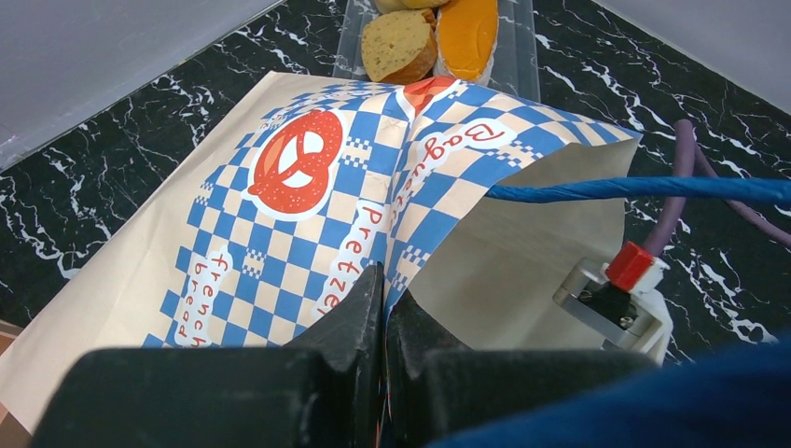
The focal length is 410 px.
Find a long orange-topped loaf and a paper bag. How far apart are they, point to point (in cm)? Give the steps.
Long orange-topped loaf: at (468, 19), depth ≈ 47.5 cm
Paper bag: at (339, 173), depth ≈ 16.8 cm
Offset across the image ≈ 25.3 cm
Depth offset = 47.5 - 16.8 = 30.7 cm
Total distance = sqrt(offset across the image^2 + depth offset^2) = sqrt(25.3^2 + 30.7^2) = 39.8 cm
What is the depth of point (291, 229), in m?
0.17
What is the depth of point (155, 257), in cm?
20.7
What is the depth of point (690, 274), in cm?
39.5
